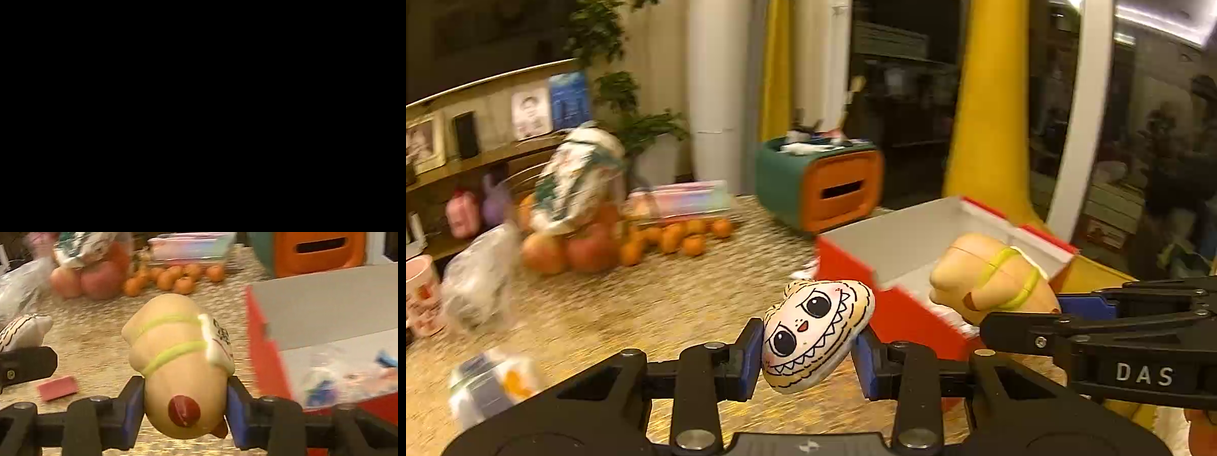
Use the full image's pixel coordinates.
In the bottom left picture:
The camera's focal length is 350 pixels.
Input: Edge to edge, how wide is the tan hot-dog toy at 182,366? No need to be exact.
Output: around 4 centimetres
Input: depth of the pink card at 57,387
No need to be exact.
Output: around 43 centimetres
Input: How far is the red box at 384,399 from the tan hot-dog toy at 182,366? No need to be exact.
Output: around 18 centimetres
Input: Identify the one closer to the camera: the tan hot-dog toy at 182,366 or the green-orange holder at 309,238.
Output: the tan hot-dog toy
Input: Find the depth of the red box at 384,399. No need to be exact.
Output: around 22 centimetres
